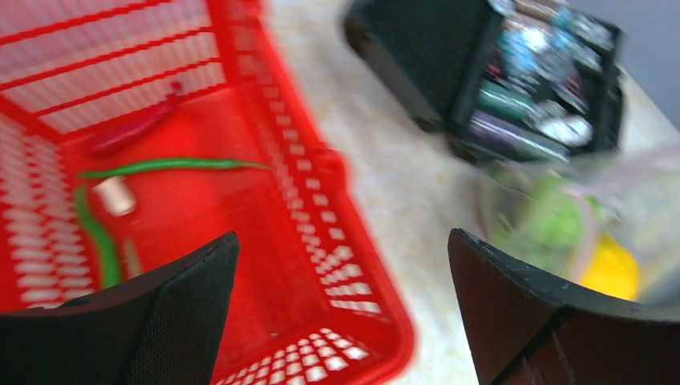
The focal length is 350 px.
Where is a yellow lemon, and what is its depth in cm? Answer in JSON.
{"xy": [613, 278], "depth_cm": 30.5}
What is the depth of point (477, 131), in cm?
48.4
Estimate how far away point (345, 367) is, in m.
0.234
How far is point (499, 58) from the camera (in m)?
0.530
